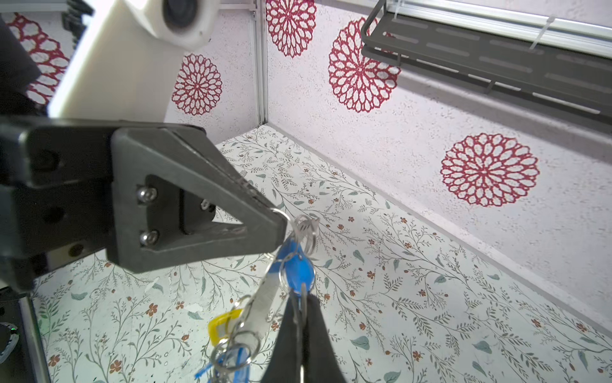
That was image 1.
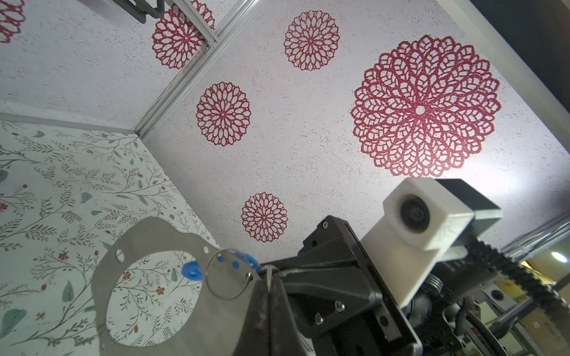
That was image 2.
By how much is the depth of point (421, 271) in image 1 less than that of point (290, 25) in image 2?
152 mm
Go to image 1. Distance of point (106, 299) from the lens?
387 mm
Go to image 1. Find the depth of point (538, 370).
372 mm
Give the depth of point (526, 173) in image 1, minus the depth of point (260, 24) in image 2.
-215 mm
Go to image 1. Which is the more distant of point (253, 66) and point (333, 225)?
point (253, 66)
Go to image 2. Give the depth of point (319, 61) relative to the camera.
626 mm
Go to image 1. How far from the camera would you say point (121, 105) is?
109 mm
